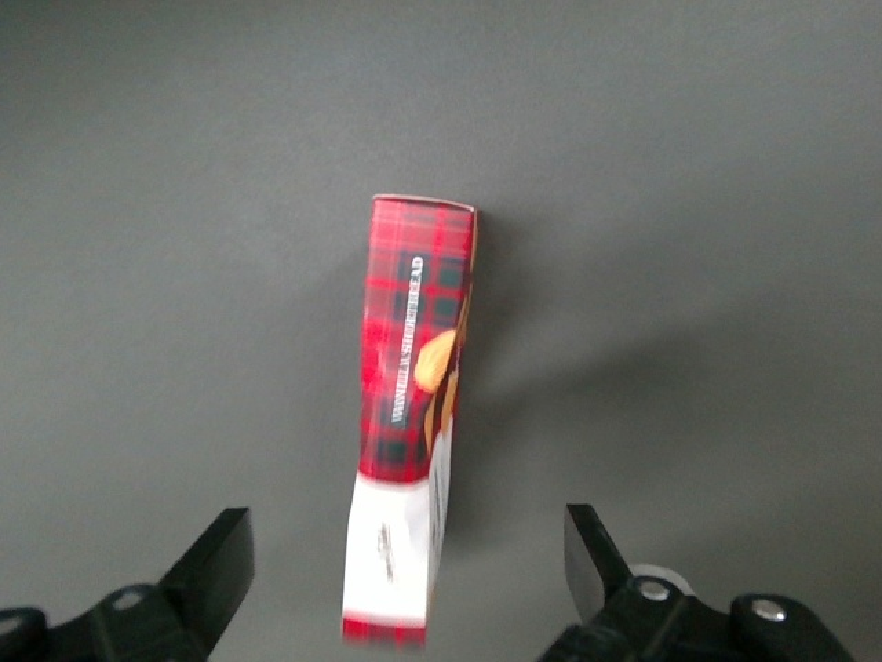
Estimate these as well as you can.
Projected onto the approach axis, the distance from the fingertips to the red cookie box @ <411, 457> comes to 6.5 centimetres.
